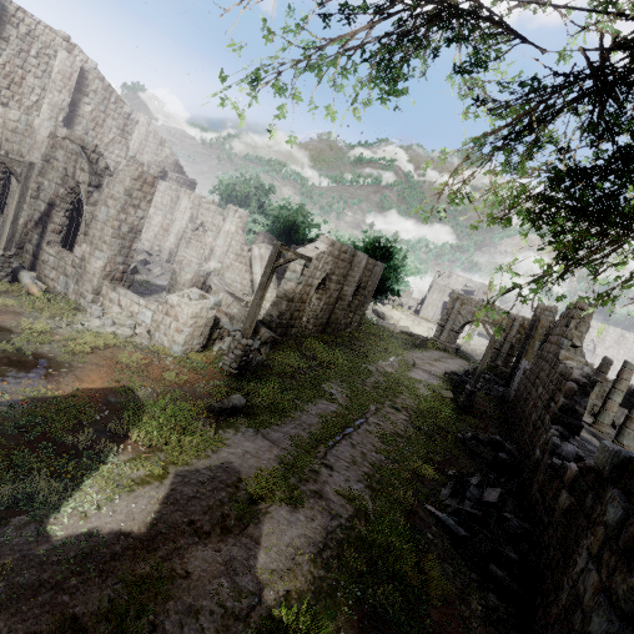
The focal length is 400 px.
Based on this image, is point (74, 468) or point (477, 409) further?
point (477, 409)

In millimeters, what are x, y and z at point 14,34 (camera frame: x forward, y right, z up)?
(21070, -17331, 16176)

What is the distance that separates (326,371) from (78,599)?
43.6ft

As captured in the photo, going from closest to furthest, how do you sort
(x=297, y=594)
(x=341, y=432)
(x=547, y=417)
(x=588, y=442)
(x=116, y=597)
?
(x=116, y=597) < (x=297, y=594) < (x=341, y=432) < (x=547, y=417) < (x=588, y=442)

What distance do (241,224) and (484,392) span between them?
67.6ft

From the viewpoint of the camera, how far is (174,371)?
1181 centimetres

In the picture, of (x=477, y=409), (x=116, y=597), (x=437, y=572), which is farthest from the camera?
(x=477, y=409)

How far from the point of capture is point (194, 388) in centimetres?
1158

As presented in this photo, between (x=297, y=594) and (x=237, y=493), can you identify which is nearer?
(x=297, y=594)

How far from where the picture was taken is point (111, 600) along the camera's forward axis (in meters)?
5.07

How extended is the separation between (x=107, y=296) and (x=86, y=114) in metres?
19.3

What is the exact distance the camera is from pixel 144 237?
32997 millimetres

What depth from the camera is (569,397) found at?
486 inches

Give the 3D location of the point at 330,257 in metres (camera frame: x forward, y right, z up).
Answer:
(22.16, 0.68, 3.34)

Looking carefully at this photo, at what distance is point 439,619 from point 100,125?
108ft

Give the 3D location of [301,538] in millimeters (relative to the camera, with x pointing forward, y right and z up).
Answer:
(7351, -303, -3934)

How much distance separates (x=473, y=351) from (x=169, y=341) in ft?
149

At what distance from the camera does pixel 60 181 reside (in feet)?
52.8

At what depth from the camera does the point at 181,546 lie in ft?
20.4

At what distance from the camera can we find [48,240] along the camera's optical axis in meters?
16.4

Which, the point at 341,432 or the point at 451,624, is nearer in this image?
the point at 451,624

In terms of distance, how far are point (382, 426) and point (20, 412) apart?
10.6 meters

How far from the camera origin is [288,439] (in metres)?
10.7
